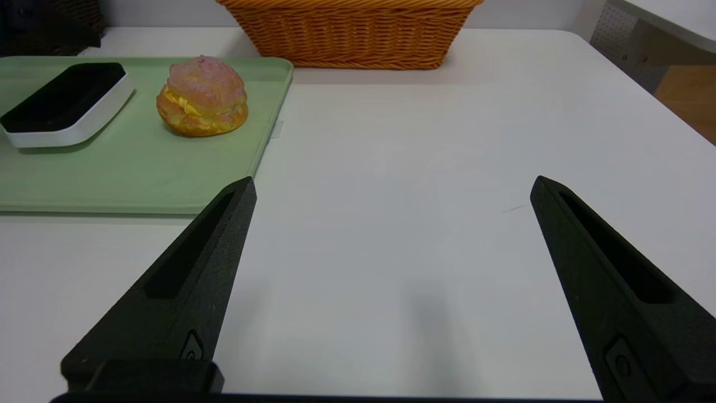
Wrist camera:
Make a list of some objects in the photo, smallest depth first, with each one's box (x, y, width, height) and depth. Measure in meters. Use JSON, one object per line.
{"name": "green tray", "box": [0, 57, 293, 157], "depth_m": 0.305}
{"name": "brown wicker basket", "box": [217, 0, 266, 69], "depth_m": 0.409}

